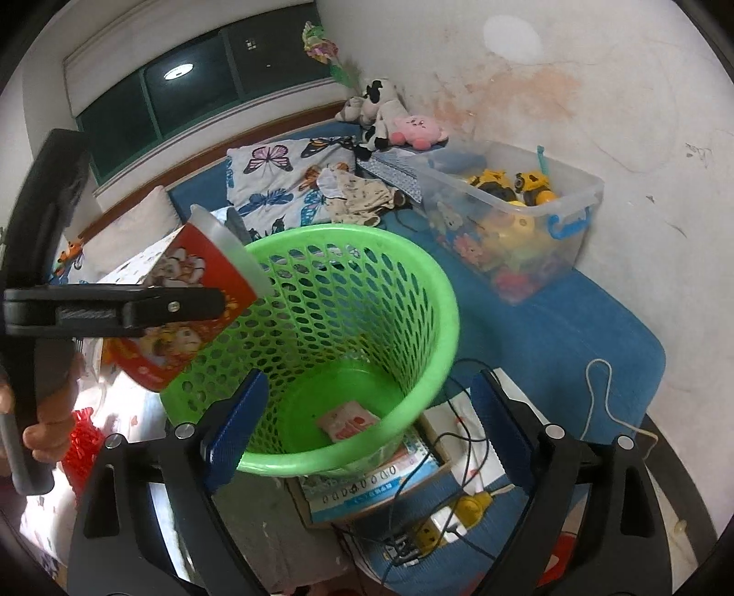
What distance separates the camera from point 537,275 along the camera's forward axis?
53.6cm

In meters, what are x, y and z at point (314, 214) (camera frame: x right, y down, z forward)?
(-0.215, -0.318, 1.057)

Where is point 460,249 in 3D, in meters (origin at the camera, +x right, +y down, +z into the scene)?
(0.228, -0.116, 0.674)

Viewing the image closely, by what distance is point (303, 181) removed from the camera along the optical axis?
110.5 centimetres

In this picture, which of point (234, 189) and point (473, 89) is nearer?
point (473, 89)

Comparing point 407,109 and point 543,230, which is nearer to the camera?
point 543,230

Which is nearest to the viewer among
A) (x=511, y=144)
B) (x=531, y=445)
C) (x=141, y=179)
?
(x=531, y=445)

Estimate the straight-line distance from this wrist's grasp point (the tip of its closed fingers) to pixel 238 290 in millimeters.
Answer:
94

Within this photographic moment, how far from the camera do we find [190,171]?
1268 millimetres

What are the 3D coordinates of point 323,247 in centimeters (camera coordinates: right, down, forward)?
(-5.5, -5.8, 33.3)

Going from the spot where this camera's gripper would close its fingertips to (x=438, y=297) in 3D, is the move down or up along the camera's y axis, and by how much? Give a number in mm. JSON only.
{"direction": "up", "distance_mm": 35}

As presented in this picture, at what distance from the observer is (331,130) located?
1193mm

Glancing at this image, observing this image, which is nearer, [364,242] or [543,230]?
[364,242]

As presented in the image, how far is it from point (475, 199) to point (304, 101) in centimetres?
174.1

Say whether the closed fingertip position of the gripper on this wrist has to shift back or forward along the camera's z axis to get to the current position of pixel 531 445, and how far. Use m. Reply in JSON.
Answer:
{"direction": "back", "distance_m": 0.066}

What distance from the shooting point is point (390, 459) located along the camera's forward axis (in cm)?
34.4

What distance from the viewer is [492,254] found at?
0.56 m

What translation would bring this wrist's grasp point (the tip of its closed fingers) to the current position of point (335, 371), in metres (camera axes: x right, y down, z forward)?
(-0.057, 0.087, 0.321)

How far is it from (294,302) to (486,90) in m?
0.82

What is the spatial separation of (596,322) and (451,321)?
20.39 inches

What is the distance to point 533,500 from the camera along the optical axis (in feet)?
0.14

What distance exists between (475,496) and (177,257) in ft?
1.39

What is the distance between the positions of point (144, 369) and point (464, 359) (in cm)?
49.3

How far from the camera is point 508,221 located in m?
0.47

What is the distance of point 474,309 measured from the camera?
1.920ft

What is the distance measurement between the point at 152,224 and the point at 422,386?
1365 mm

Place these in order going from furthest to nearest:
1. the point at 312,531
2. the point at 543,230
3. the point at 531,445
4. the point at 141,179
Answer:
1. the point at 141,179
2. the point at 543,230
3. the point at 312,531
4. the point at 531,445
